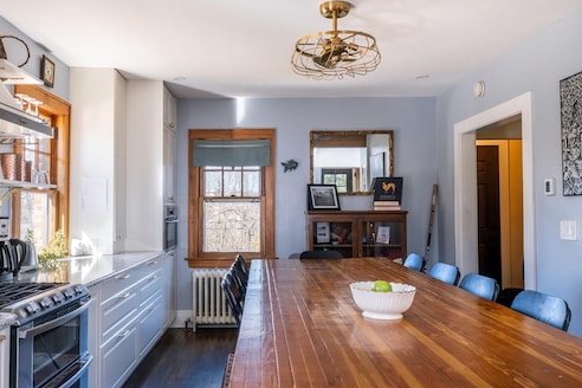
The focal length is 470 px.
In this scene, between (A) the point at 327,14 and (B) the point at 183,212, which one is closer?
(A) the point at 327,14

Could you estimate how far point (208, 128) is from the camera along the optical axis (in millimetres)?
5203

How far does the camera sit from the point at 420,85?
4850 mm

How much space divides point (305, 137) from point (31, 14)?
3.03m

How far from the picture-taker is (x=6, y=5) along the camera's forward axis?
8.86 feet

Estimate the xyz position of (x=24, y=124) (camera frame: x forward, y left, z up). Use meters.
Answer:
(2.16, 1.27, 0.33)

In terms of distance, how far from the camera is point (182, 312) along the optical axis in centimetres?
505

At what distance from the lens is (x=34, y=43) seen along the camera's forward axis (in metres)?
3.33

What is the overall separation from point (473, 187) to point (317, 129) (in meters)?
1.71

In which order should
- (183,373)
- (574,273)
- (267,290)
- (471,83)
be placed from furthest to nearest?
(471,83) → (183,373) → (574,273) → (267,290)

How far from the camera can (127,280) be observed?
325 centimetres

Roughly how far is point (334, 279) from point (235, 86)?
2.54 m

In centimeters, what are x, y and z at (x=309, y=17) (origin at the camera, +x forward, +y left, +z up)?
(301, -11, 112)

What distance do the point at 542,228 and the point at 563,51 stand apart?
3.83ft

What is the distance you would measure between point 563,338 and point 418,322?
1.56 ft

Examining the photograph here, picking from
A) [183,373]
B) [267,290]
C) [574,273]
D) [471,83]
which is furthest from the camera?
[471,83]

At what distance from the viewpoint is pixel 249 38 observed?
11.0 feet

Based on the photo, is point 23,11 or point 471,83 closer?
point 23,11

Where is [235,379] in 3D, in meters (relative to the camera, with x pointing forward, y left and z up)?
(1.24, 0.15, -0.49)

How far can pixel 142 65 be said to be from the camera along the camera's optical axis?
13.1ft

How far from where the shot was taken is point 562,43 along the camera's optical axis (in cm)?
311

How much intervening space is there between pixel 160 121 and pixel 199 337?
84.9 inches

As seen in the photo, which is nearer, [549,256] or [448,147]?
[549,256]
